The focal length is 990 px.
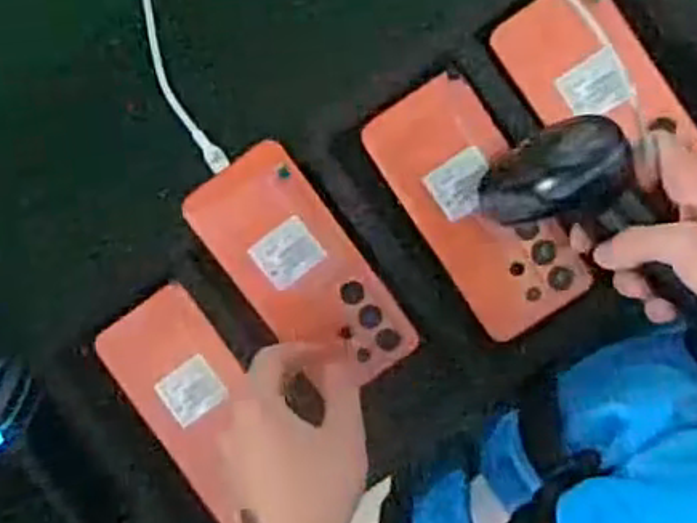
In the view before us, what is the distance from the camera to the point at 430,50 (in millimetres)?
666

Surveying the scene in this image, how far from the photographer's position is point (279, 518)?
0.521 m

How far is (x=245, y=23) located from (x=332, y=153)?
10.4 cm

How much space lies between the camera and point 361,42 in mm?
667

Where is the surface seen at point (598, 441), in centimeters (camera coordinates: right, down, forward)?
(13.9, 10.1, 56.3)

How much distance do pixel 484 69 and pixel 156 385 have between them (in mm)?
311

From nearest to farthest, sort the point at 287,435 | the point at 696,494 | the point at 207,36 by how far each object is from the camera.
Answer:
the point at 696,494
the point at 287,435
the point at 207,36

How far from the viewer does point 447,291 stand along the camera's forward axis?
0.690 m

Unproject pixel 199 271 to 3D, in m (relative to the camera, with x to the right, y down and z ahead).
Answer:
(-0.103, 0.007, 0.680)

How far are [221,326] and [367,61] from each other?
206mm

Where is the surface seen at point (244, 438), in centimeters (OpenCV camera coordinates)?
(-5.8, 9.8, 54.9)

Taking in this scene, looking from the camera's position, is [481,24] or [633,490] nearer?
[633,490]

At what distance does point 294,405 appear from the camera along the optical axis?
57.0cm

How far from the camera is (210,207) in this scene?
0.662 meters

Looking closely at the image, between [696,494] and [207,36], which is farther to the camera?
[207,36]

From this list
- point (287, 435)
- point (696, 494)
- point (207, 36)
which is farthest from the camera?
point (207, 36)

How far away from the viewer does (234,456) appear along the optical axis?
1.812 ft

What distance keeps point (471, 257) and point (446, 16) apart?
0.161 meters

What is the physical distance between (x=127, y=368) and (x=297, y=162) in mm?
186

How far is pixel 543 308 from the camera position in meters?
0.675

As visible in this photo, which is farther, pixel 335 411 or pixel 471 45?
pixel 471 45

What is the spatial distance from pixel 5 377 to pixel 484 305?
13.82 inches

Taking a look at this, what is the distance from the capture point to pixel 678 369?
0.575 metres
